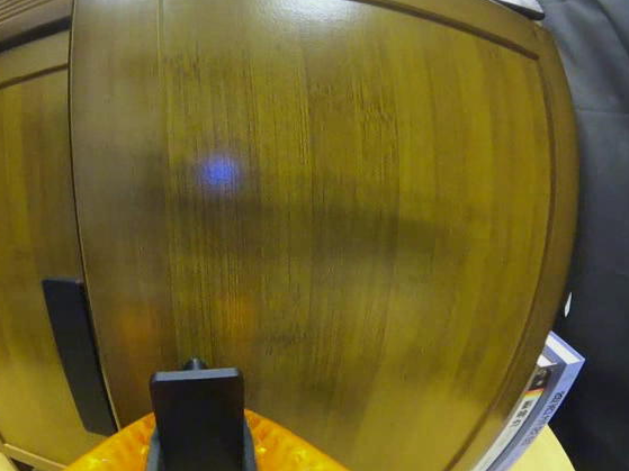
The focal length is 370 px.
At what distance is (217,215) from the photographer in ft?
0.504

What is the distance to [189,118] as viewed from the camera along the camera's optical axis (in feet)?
0.459

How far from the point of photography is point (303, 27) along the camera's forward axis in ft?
0.464

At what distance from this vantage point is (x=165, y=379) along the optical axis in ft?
0.365

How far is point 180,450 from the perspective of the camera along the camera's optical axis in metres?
0.107

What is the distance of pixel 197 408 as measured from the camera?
0.371ft

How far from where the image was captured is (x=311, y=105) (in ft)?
0.492

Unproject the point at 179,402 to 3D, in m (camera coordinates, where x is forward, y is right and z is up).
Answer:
(0.111, -0.045, -0.070)

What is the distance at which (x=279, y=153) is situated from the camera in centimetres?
15.0

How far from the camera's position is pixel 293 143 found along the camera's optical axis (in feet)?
0.494
